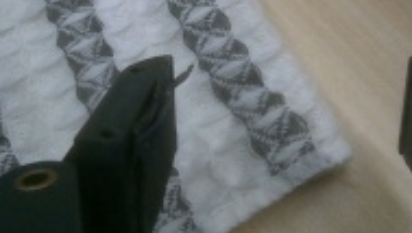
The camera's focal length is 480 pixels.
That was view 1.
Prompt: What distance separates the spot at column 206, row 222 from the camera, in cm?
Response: 11.8

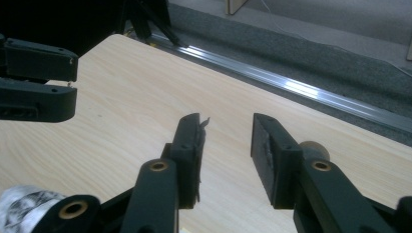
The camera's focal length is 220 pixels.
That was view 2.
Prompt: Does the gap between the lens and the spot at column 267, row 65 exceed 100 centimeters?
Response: yes

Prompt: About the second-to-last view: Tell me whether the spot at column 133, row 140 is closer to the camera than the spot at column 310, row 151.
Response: yes

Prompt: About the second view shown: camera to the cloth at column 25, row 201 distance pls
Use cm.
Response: 12.9

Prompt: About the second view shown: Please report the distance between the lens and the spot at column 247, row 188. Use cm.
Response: 31.2

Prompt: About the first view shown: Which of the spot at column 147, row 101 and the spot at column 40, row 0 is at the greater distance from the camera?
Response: spot at column 40, row 0

